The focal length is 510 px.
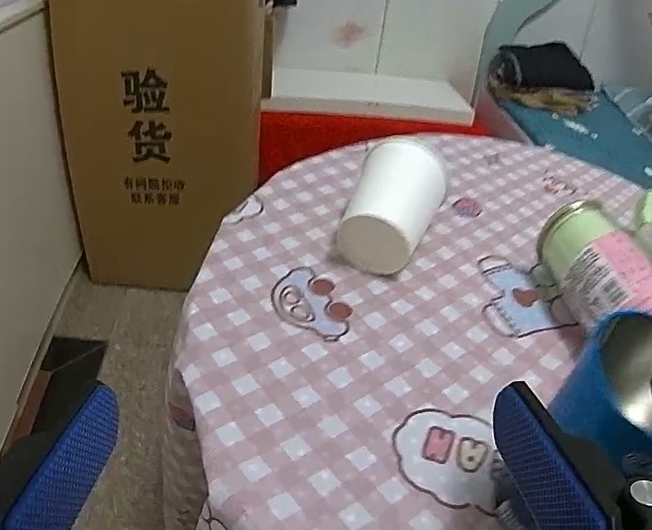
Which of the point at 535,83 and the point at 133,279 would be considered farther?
the point at 535,83

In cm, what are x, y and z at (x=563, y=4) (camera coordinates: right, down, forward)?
(88.8, -94.4, 154.2)

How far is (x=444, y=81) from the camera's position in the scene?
1.734m

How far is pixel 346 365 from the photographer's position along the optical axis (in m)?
0.295

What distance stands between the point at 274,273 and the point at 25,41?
0.843 m

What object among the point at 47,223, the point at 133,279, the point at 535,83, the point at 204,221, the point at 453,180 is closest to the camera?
the point at 453,180

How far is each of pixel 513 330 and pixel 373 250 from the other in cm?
11.2

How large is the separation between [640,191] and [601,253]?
30.3 cm

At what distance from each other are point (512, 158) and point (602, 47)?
1588 mm

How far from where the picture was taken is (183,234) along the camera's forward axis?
1.219 m

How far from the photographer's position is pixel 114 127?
3.378 feet

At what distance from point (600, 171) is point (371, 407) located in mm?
455

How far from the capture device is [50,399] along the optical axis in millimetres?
1011

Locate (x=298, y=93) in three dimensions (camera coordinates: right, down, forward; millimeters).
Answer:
(-80, -517, 1466)

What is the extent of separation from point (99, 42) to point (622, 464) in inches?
42.49

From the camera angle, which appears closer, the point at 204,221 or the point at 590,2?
the point at 204,221

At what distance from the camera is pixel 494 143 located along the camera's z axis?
565 mm

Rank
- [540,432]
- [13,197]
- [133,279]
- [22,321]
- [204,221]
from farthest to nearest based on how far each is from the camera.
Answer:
[133,279]
[204,221]
[22,321]
[13,197]
[540,432]

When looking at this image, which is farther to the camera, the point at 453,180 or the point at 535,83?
the point at 535,83

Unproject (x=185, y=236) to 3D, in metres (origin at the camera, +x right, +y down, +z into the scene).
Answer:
(-0.346, -0.070, 1.219)

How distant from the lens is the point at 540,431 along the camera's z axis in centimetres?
9.4

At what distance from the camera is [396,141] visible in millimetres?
380

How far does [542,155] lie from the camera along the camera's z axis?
22.07 inches
